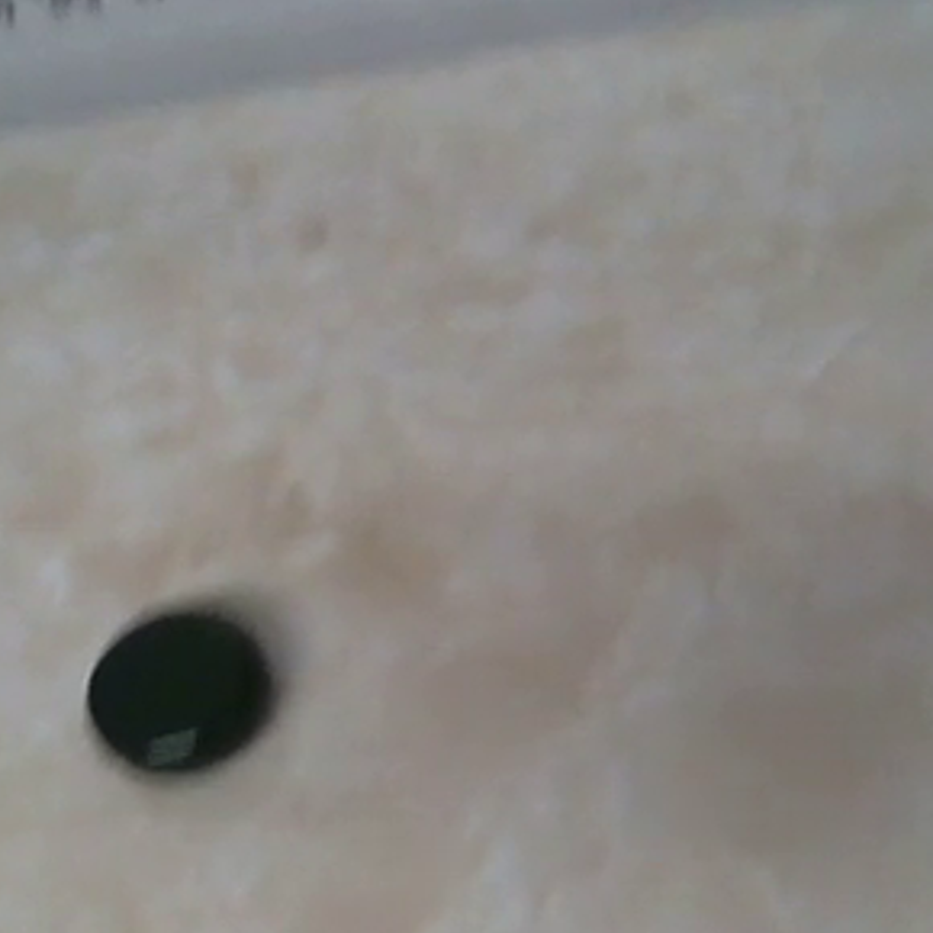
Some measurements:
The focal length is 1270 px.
**Tell me the width of the black round disc in the real world. Tell me briefly.**
Width-wise, the black round disc comes in at 4.7 cm.

**Give me the range from the camera to the black round disc. Tell me briefly.**
Along the camera's viewing axis, the black round disc is 32.6 cm out.

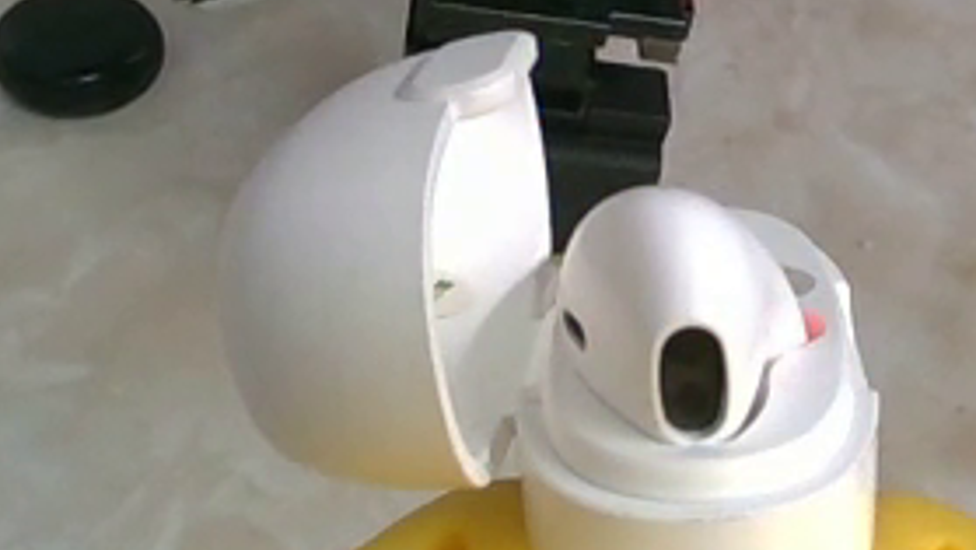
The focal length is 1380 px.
**Tell me the width of the white earbud at (680, 313) in the real world. Tell me briefly.**
Width-wise, the white earbud at (680, 313) comes in at 1.3 cm.

**Give me the range from the camera to the lid at (390, 225). Tell me briefly.**
Along the camera's viewing axis, the lid at (390, 225) is 7.0 cm out.

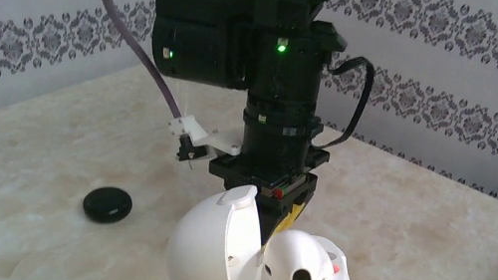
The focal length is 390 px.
**Give me the range from the camera to the lid at (213, 250). Tell me briefly.**
Along the camera's viewing axis, the lid at (213, 250) is 7.0 cm out.

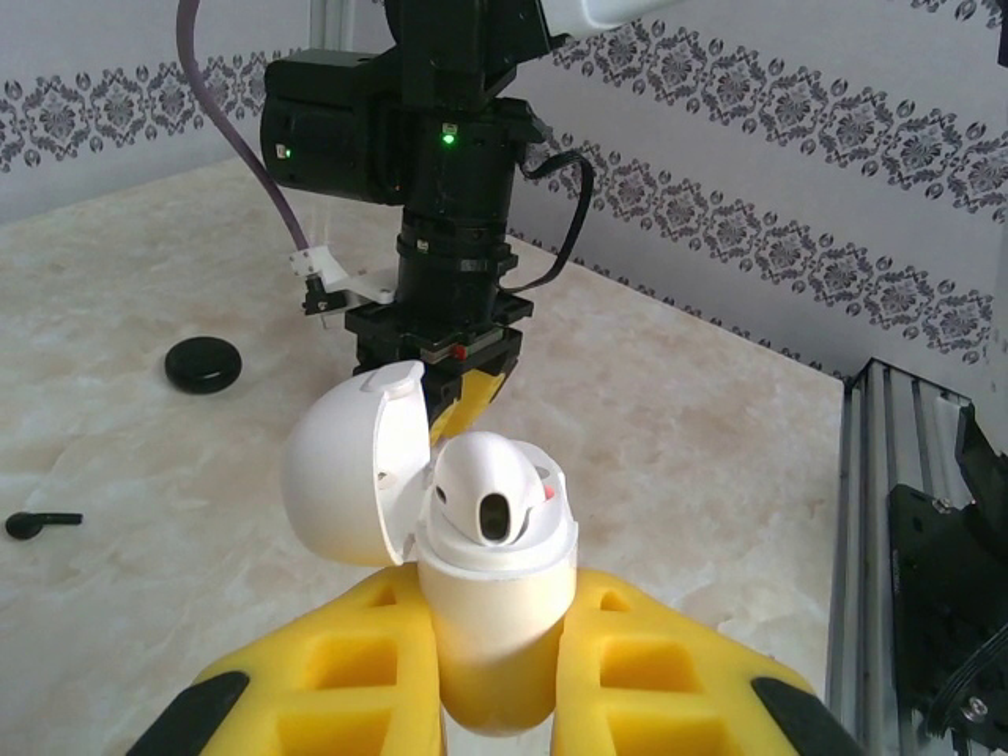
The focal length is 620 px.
**Give me the range from the camera to the lid at (358, 449). Tell me briefly.**
Along the camera's viewing axis, the lid at (358, 449) is 7.1 cm out.

